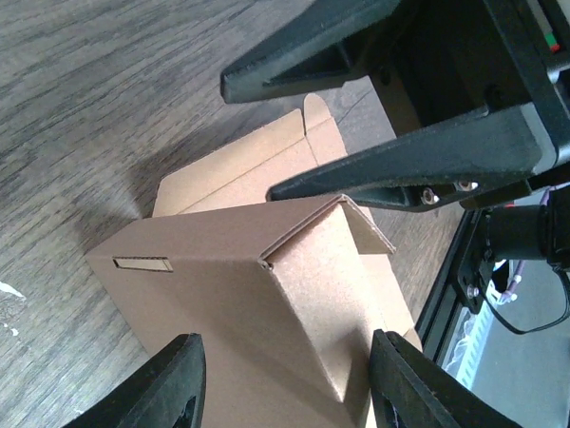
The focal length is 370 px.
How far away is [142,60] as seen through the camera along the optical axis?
7.65 inches

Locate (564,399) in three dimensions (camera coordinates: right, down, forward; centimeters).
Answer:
(49.4, 32.8, 64.5)

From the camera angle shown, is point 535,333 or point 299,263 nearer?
point 299,263

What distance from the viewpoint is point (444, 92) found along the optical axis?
140 mm

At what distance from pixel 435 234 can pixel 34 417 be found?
35.7 cm

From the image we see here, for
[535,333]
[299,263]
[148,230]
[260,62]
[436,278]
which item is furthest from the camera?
[535,333]

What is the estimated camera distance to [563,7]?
0.371 feet

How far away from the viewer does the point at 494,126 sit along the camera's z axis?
4.09 inches

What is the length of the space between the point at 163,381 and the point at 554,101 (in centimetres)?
12.4

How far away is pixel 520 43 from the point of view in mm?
107

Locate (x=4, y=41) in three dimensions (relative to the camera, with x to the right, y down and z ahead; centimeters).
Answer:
(-11.8, -7.2, 15.6)

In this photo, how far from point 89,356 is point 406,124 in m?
0.175

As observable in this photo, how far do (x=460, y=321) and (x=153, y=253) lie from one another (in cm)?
38.4

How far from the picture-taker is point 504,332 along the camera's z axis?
1.589 ft

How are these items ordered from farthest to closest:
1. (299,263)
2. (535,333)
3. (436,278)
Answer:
1. (535,333)
2. (436,278)
3. (299,263)

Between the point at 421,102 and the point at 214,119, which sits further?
the point at 214,119

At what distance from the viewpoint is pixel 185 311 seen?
0.119 m

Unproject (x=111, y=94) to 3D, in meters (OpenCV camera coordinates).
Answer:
(-0.085, -0.059, 0.183)

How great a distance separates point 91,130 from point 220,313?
0.407 feet

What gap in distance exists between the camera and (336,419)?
0.298 ft

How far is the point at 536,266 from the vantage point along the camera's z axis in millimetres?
588

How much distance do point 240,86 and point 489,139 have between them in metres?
0.077

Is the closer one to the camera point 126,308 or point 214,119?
point 126,308
